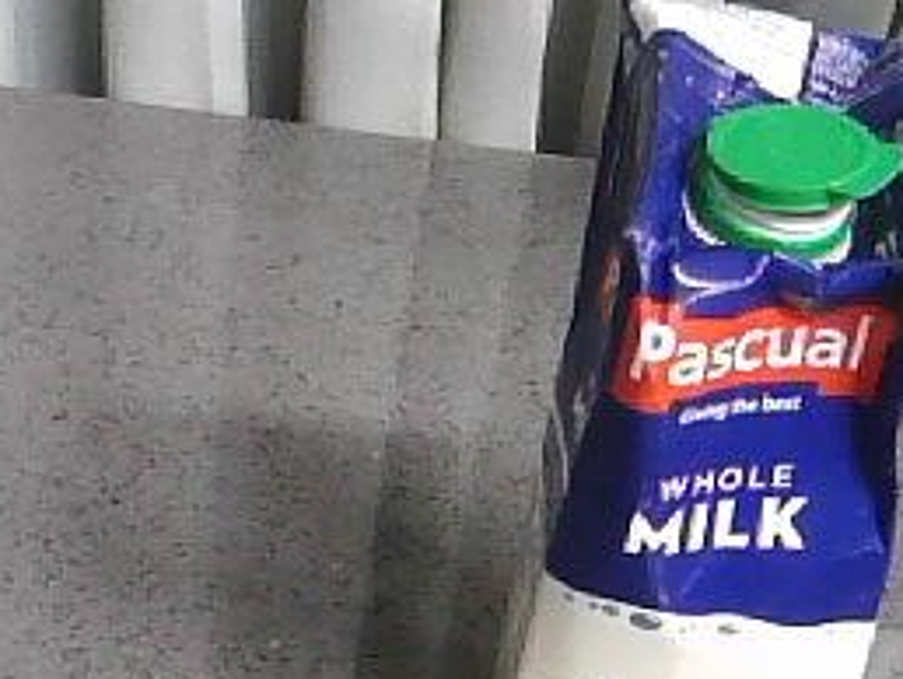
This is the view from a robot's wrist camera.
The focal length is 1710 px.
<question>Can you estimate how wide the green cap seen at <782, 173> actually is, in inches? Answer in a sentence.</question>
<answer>A gripper closing on the green cap seen at <782, 173> needs an opening of about 1.2 in.</answer>
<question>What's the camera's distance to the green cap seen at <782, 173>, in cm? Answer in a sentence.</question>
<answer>The estimated depth of the green cap seen at <782, 173> from the camera is 29.9 cm.</answer>
